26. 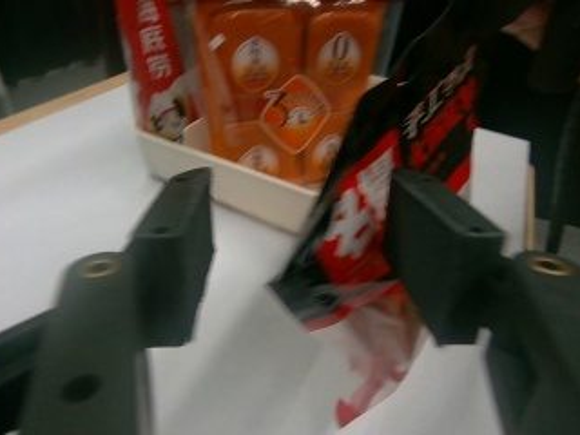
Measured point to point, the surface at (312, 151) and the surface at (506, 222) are 7.3 in apart.
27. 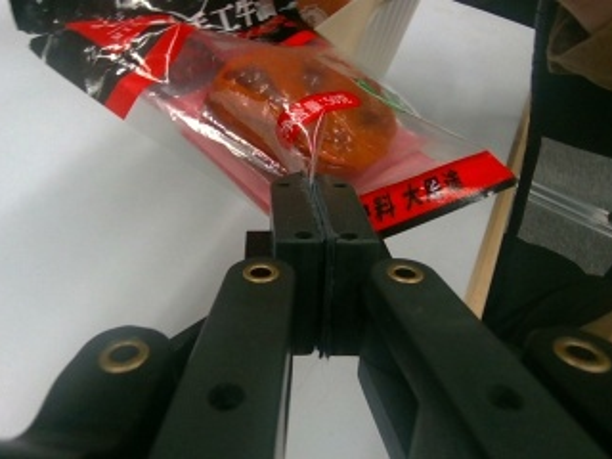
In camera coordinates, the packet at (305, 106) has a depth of 5.0 in.
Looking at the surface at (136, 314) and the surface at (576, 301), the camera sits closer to the surface at (136, 314).
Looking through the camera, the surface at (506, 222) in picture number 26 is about 14.0 in away.
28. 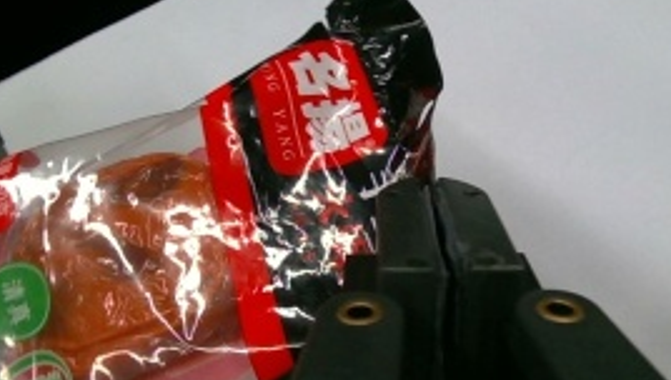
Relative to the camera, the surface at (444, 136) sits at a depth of 11.3 in.
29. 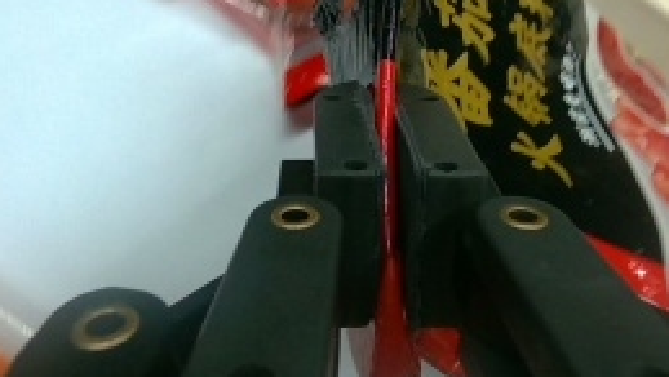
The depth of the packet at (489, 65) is 5.0 in.
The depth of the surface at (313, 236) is 2.9 in.
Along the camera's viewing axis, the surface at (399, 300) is 3.7 in out.
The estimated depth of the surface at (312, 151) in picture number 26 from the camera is 13.1 in.
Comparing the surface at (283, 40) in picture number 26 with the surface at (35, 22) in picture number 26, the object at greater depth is the surface at (35, 22) in picture number 26.
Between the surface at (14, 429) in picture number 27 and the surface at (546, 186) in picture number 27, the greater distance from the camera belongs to the surface at (546, 186) in picture number 27.
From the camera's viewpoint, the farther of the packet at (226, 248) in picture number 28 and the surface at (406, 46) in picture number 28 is the surface at (406, 46) in picture number 28.
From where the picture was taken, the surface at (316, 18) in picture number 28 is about 15.5 in away.
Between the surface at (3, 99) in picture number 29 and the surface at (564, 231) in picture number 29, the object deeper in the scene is the surface at (3, 99) in picture number 29.
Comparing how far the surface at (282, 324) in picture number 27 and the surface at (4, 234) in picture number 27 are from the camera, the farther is the surface at (4, 234) in picture number 27.
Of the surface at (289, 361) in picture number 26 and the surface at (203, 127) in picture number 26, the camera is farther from the surface at (203, 127) in picture number 26.
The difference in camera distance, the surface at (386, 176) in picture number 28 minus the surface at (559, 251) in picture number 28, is -4.1 in.
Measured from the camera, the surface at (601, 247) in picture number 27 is 51.0 in away.
